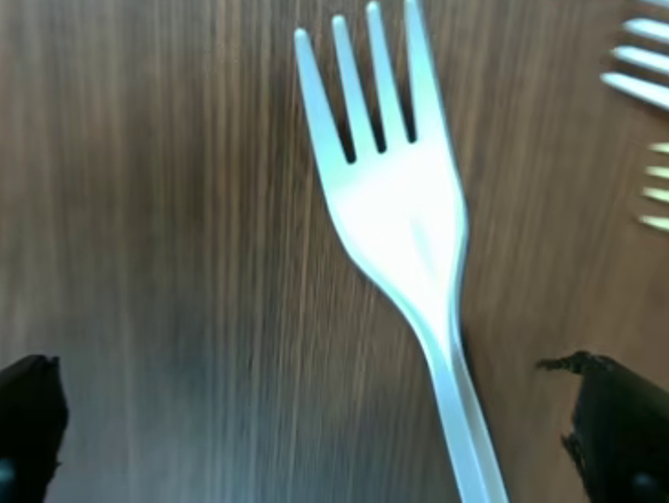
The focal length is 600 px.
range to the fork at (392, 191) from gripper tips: 0.04 m
